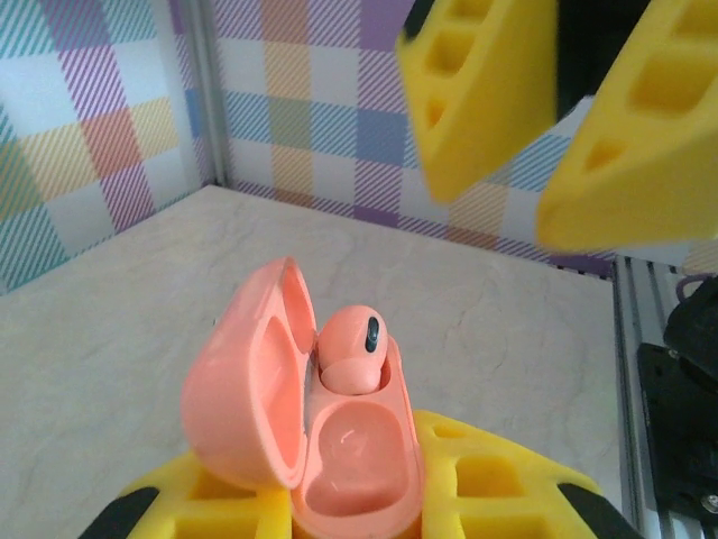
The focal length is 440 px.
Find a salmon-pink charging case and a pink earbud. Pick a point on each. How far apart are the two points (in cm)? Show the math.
Salmon-pink charging case: at (352, 472), depth ≈ 7.1 cm
Pink earbud: at (352, 345), depth ≈ 8.9 cm
Difference in the image plane ≈ 1.8 cm
Depth difference = 8.9 - 7.1 = 1.8 cm
Distance = sqrt(difference in the image plane^2 + depth difference^2) = sqrt(1.8^2 + 1.8^2) = 2.5 cm
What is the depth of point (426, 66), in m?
0.100
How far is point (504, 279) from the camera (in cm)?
60.8
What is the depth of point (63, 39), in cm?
57.2
